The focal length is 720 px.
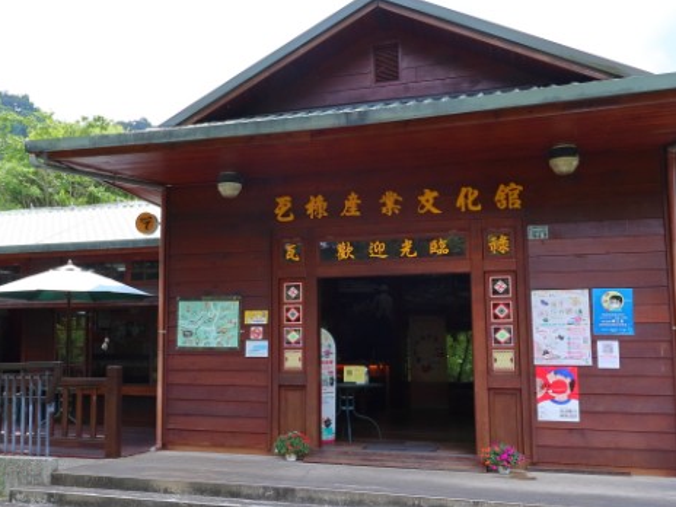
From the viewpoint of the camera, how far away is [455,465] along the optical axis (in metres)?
6.95

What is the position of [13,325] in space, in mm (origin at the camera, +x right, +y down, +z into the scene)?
(-5581, 1242, 11805)

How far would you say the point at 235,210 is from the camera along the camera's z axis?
25.6 feet

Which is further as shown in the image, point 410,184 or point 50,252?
point 50,252

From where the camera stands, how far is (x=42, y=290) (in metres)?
8.13

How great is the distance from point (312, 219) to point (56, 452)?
3.62 meters

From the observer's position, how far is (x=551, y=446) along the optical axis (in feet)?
22.4

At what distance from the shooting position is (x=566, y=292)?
22.8 feet

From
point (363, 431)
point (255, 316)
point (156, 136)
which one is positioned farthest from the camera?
point (363, 431)

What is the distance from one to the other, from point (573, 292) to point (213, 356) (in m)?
3.60

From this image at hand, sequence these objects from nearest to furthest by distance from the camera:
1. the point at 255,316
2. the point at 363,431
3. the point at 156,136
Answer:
the point at 156,136 → the point at 255,316 → the point at 363,431

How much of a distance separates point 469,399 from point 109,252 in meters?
7.09

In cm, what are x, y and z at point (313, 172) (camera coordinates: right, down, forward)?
(-27, -84, 757)

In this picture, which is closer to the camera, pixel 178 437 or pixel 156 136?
pixel 156 136

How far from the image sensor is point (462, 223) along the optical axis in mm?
7230

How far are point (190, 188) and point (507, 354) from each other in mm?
3723

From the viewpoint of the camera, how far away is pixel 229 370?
760 cm

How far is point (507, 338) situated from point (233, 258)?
9.44 ft

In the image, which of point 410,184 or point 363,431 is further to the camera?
point 363,431

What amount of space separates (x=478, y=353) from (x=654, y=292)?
1.59 m

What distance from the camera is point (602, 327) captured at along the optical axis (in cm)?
685

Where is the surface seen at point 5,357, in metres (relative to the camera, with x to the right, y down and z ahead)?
(-5.81, 1.82, 11.94)

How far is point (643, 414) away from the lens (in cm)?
671
